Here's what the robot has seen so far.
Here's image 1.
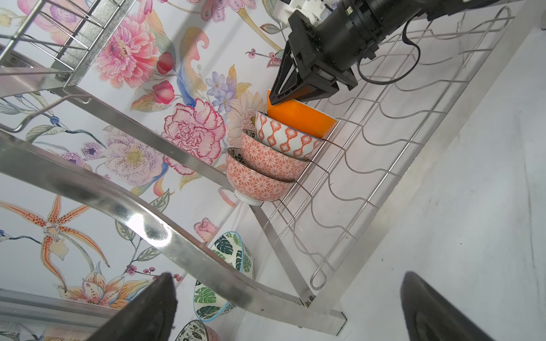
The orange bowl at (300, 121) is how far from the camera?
Maybe 301 millimeters.
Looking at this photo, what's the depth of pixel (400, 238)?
That's 243 millimeters.
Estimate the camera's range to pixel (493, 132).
The camera is 217 millimeters from pixel (493, 132).
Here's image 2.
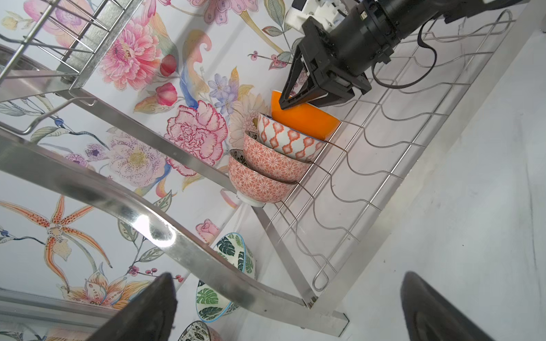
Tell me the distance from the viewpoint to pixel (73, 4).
Close to 374 millimeters.
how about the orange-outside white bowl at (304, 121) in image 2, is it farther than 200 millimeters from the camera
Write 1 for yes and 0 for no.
1
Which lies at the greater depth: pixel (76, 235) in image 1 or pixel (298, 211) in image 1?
Pixel (76, 235) in image 1 is the more distant one.
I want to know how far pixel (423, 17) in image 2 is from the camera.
It's about 184 millimeters away.
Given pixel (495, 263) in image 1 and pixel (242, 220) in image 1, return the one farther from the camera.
Pixel (242, 220) in image 1.
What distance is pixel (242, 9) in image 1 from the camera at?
I'd say 458 millimeters.
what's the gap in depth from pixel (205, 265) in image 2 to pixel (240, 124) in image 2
by 353 millimeters
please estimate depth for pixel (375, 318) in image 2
About 232 millimeters from the camera.
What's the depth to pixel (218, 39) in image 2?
It's 465 millimeters away.
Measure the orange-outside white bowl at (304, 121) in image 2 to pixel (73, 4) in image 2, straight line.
Looks like 408 millimeters.
